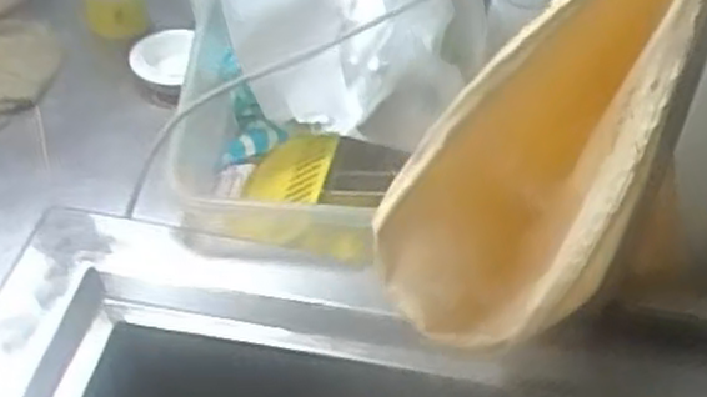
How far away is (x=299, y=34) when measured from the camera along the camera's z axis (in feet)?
2.639

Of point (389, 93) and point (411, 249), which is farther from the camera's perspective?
point (389, 93)

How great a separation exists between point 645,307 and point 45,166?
20.57 inches

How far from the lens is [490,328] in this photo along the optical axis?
0.507 metres

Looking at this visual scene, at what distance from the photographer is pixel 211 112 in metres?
0.921

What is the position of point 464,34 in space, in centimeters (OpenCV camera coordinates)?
(9.9, -14.7, 88.0)

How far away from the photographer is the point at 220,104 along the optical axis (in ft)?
3.016

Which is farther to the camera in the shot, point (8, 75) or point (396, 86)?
point (8, 75)

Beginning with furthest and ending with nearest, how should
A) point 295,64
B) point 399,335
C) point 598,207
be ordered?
1. point 295,64
2. point 399,335
3. point 598,207

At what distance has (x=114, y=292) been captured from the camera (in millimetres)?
712

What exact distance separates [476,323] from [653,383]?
0.248 metres

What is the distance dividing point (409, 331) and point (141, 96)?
42.4 centimetres

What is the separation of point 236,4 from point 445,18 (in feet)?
0.589

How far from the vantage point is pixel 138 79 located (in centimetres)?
98.7

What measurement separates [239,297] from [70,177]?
0.251m

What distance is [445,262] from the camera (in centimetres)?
51.1

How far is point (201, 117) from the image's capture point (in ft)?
3.022

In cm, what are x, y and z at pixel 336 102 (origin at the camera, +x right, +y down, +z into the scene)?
(-1.4, -7.9, 81.7)

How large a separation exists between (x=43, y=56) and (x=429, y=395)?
48.9 cm

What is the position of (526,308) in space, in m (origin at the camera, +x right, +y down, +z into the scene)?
(0.087, 0.055, 0.497)

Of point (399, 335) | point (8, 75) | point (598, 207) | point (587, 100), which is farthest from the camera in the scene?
point (8, 75)

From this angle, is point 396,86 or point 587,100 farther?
point 396,86

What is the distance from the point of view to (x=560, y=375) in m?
0.706
